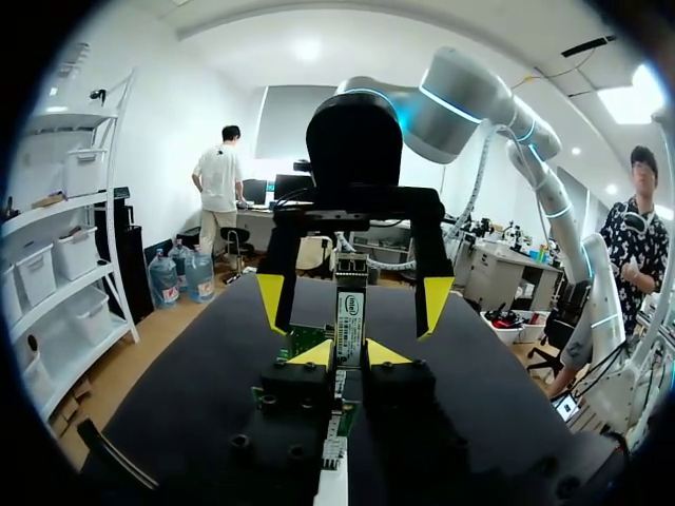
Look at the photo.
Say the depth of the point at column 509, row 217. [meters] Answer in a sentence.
It's about 2.77m away.
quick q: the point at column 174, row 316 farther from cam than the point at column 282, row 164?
No
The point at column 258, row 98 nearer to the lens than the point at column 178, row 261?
No
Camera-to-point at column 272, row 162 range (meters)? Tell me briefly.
2.80m, roughly.
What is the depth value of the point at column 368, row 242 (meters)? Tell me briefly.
Looks like 2.79m.
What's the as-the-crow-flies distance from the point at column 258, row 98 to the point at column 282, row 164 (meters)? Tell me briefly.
About 1.22m, straight-line.
